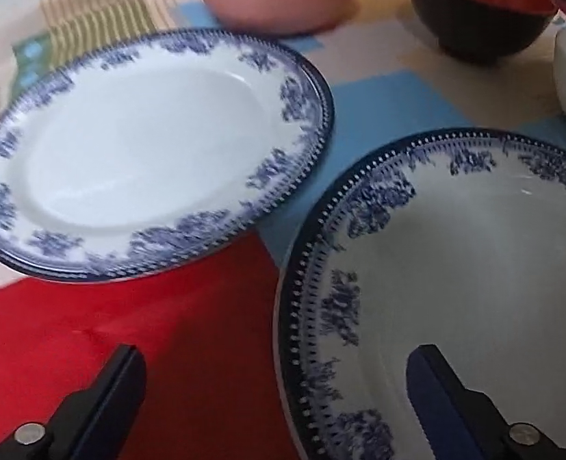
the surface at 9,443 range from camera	62mm
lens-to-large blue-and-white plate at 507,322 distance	148mm
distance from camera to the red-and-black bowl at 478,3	216mm
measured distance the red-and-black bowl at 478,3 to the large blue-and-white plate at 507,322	194mm
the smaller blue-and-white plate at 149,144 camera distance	220mm
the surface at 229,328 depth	154mm
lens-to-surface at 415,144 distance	197mm
